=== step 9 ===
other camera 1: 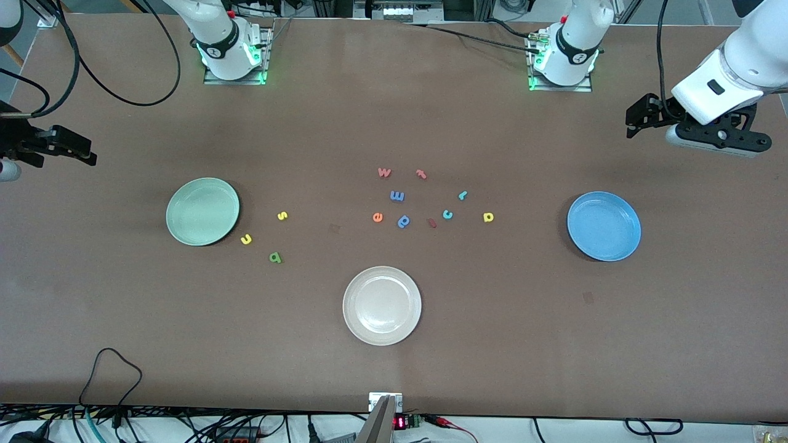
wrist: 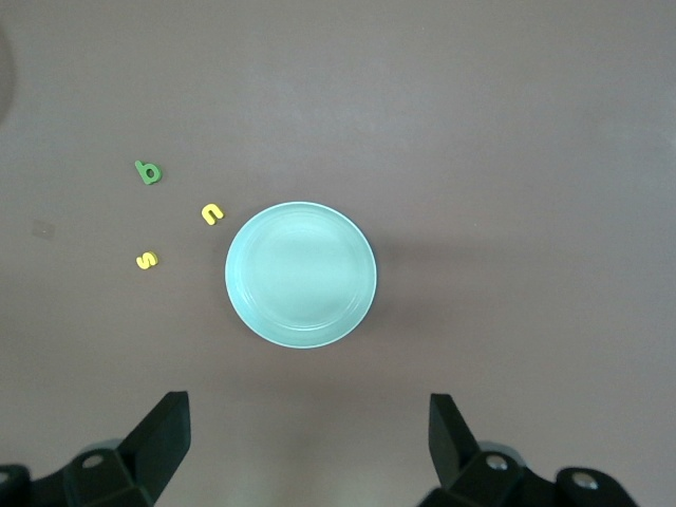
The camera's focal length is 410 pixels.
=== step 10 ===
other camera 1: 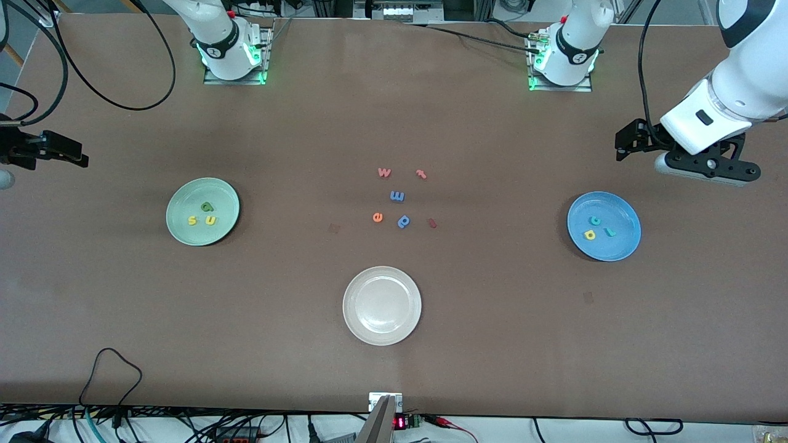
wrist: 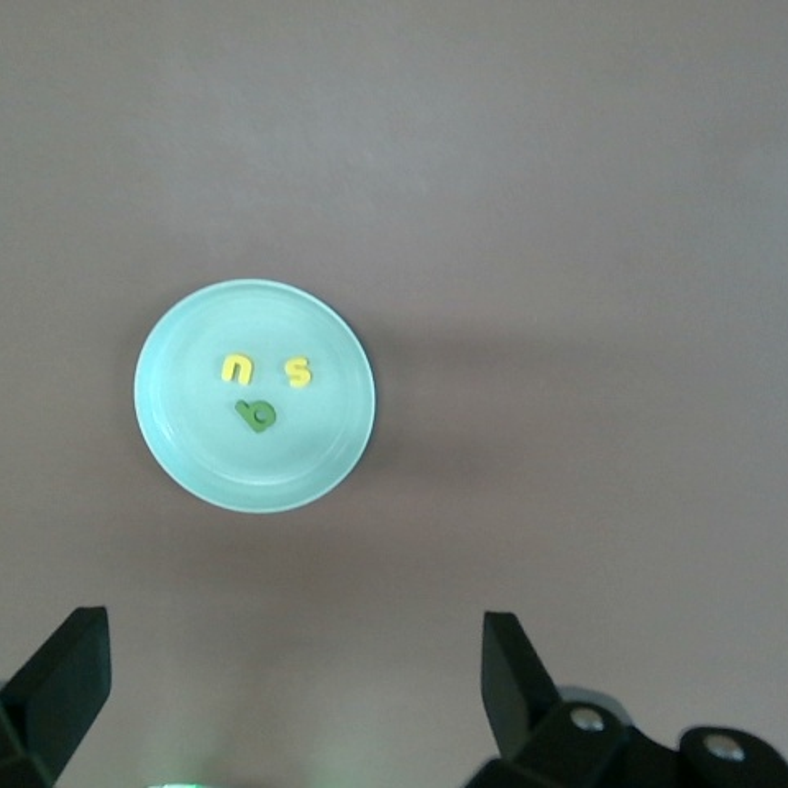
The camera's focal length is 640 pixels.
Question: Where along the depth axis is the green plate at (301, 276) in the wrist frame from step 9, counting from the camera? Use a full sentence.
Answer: The photo places the green plate at (301, 276) in the wrist frame from step 9 at a depth of 55.6 centimeters.

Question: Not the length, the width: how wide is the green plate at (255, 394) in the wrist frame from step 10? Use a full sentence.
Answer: For the green plate at (255, 394) in the wrist frame from step 10, the width is 20.1 centimeters.

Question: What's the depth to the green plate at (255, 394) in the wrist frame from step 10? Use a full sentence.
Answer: The depth of the green plate at (255, 394) in the wrist frame from step 10 is 54.2 centimeters.

